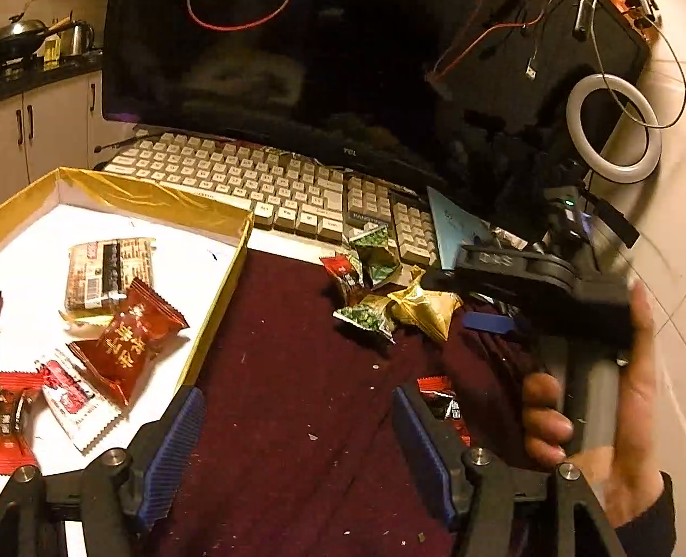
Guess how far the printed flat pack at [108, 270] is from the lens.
That's 7.9 inches.
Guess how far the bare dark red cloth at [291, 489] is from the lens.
That's 6.3 inches.
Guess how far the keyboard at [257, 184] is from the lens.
That's 14.0 inches.
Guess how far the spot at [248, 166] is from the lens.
That's 14.5 inches.
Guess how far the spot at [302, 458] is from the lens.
That's 7.0 inches.
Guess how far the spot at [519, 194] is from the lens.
That's 17.9 inches.
